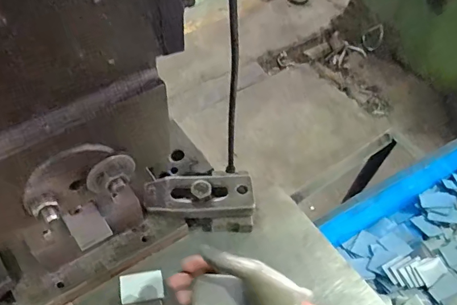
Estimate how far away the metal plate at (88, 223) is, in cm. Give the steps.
Edge pixels: (80, 207), (100, 242)
Actual size ≈ 4.3 cm
Size in the image = sqrt((100 - 80)^2 + (242 - 207)^2) = 40 px
Focal length ≈ 420 px
Distance from the camera = focal length * actual size / size in the image = 420 * 4.3 / 40 = 45.1 cm
